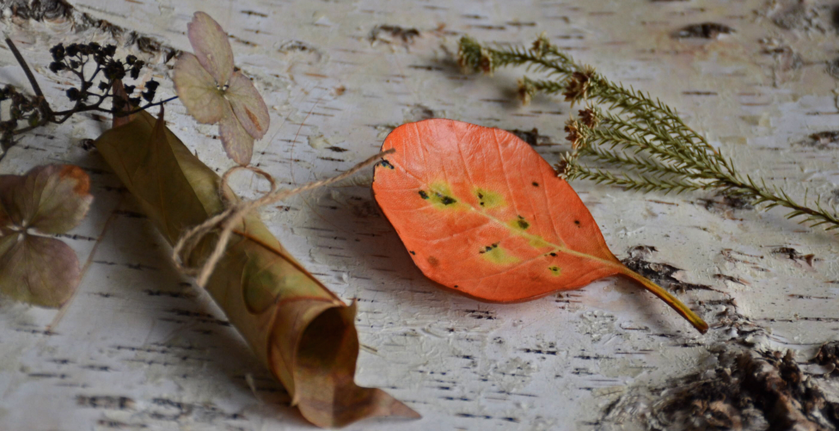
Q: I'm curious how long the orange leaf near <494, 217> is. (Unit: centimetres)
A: I make the orange leaf near <494, 217> about 9.1 centimetres.
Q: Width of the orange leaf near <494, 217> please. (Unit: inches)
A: Around 1.6 inches across.
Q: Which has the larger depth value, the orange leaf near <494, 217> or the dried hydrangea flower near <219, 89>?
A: The orange leaf is further.
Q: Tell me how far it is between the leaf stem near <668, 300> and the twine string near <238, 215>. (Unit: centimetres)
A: About 10.1 centimetres.
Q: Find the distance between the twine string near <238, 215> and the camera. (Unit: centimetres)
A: 14.7 centimetres from the camera.
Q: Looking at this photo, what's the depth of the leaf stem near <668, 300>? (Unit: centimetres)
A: Looks like 17.2 centimetres.
